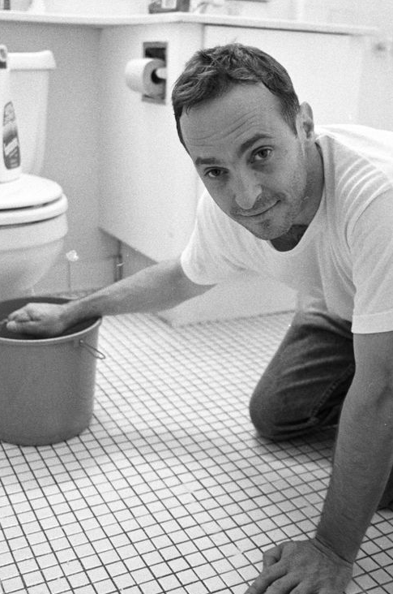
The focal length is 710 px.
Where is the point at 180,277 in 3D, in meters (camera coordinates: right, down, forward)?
(-0.03, -0.04, 1.28)

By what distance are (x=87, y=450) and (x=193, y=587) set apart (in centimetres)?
41

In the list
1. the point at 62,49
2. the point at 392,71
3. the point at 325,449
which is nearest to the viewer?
the point at 325,449

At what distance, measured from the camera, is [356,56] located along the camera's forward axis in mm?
1778

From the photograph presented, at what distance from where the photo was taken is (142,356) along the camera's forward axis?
1773 millimetres

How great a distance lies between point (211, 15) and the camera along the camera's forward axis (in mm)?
1607

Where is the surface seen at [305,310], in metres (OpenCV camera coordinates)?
(0.22, 0.03, 1.44)

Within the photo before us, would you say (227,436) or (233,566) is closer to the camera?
(233,566)

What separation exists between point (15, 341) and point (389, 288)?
0.66 meters

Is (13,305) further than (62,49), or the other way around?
(62,49)

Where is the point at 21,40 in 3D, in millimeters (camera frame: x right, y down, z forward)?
(-487, -710, 1930)

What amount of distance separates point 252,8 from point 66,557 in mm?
1755

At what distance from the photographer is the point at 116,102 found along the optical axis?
198 cm

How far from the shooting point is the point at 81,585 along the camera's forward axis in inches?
39.8

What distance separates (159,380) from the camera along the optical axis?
1.65 m

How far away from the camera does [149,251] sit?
1.93m

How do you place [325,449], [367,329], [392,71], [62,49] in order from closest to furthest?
[367,329] < [325,449] < [392,71] < [62,49]

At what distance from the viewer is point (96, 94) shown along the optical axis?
208 cm

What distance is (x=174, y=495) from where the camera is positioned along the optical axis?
4.03 feet

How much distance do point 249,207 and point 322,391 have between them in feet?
1.76

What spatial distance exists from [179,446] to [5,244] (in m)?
0.53

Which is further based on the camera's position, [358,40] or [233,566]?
[358,40]

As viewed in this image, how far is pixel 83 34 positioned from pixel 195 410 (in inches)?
45.6
